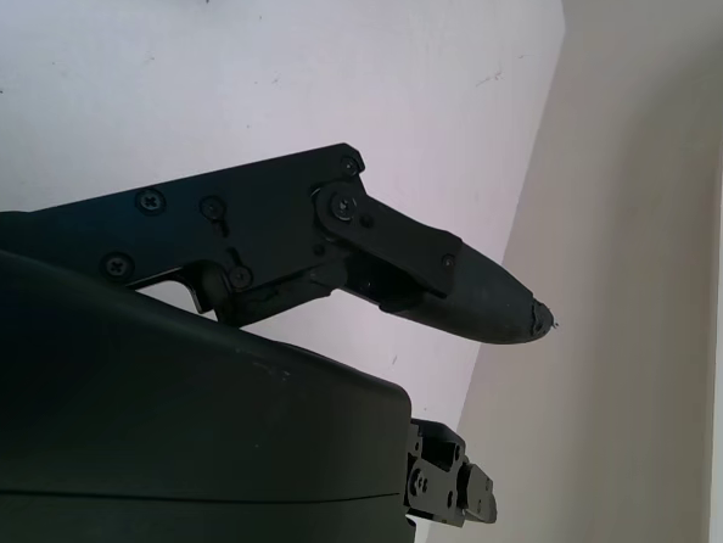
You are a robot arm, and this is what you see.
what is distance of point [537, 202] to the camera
roughly 0.682 m
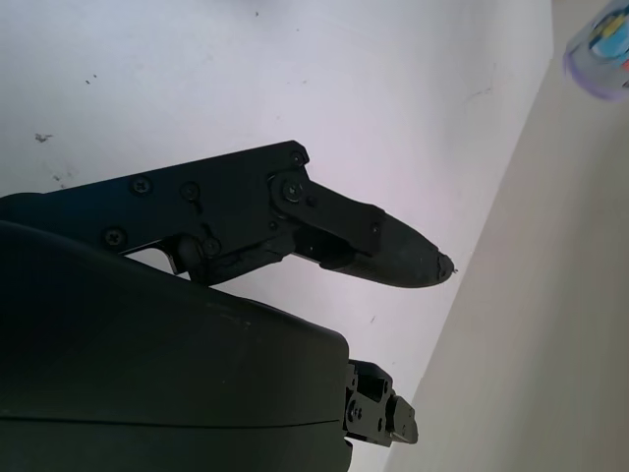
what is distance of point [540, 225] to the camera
roughly 0.626 m
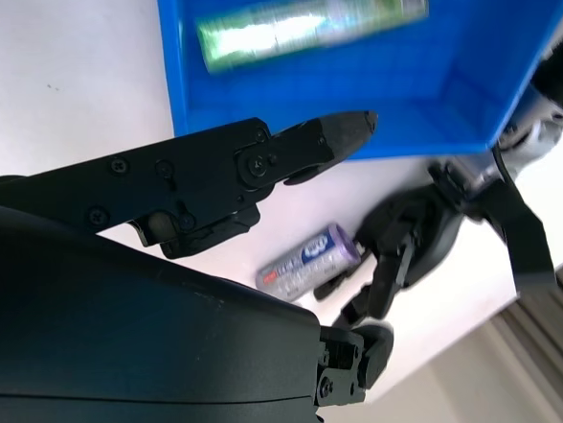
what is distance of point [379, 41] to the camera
roughly 0.274 m
